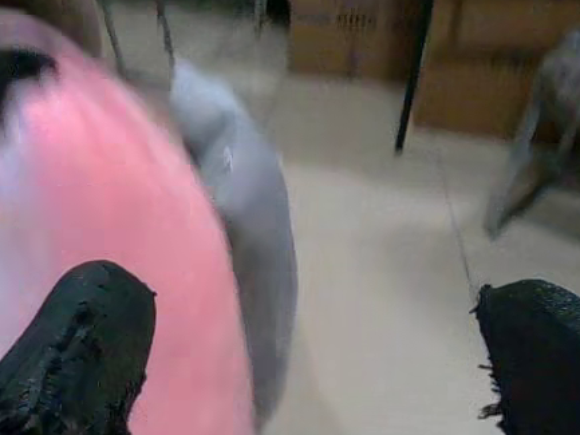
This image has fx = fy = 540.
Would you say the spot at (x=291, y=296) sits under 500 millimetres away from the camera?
No
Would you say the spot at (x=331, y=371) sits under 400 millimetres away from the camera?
No
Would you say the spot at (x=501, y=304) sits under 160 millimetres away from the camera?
Yes
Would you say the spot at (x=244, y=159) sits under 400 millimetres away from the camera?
No
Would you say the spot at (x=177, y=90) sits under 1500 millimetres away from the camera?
Yes
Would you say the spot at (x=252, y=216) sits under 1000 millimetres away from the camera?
Yes
